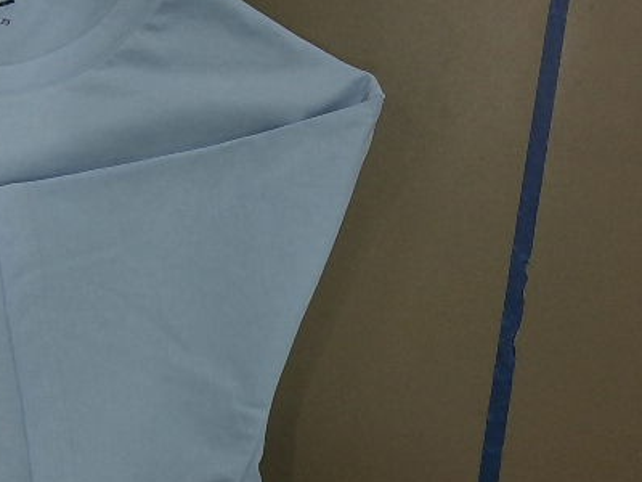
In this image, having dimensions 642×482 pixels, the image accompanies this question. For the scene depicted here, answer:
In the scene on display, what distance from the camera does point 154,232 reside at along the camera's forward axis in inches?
15.41

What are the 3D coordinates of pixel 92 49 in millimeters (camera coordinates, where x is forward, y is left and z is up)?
(405, 127, 107)

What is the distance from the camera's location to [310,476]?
38.2cm

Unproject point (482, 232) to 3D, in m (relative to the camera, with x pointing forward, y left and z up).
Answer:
(0.397, -0.085, 0.005)

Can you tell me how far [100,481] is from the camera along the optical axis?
37.3 cm

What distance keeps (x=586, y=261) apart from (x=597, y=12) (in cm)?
13.7

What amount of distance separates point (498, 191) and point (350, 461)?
0.160m

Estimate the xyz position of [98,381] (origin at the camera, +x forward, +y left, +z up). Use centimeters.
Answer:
(38.0, 11.4, -7.2)

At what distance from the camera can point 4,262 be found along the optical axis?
1.271 feet

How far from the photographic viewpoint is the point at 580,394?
388 millimetres

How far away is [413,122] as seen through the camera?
1.323 feet

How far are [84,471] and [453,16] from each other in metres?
0.310

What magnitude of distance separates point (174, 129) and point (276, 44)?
7.3cm

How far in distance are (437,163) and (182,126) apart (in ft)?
0.457

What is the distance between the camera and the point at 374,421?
385 mm

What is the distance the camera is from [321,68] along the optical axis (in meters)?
0.398

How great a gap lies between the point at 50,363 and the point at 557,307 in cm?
26.4

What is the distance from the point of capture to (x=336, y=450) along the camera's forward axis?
0.383 m
